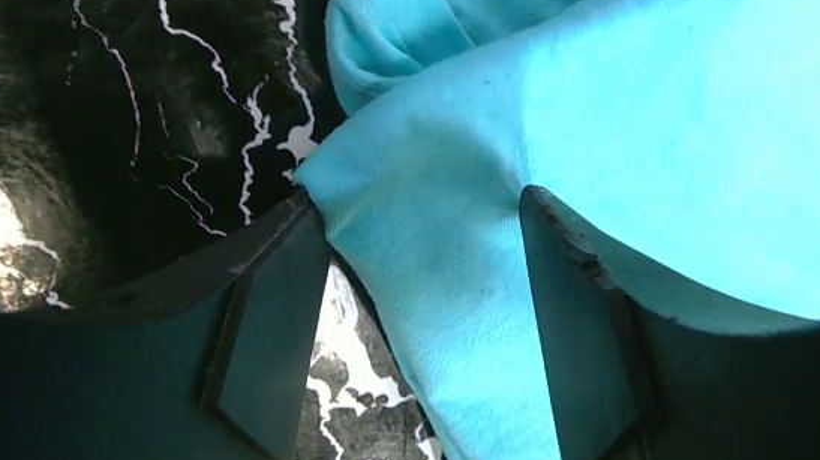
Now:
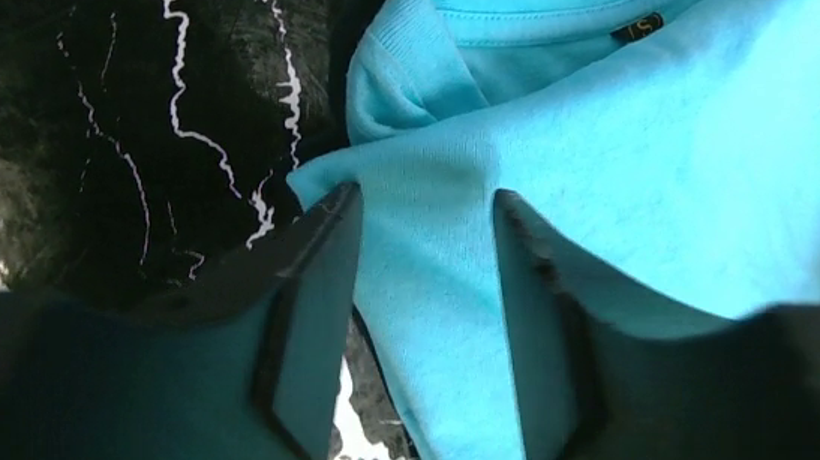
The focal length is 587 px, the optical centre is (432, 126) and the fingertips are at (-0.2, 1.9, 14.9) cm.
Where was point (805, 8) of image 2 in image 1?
out of view
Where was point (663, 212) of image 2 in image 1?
[675, 151]
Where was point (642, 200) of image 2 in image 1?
[651, 140]
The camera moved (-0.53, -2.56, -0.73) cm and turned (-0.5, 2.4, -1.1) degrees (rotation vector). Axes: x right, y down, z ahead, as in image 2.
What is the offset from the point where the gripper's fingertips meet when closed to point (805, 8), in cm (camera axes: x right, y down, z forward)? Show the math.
Match in image 1: out of view, so can't triangulate
Depth ≈ 19.3 cm
Right of the camera ≈ 12.5 cm
Down from the camera ≈ -4.0 cm
Offset = (right, down, depth) − fingertips = (12.5, -4.0, 19.3) − (-0.2, 1.9, 14.9) = (12.7, -5.9, 4.4) cm
If I closed now, would that point be between the fingertips? no
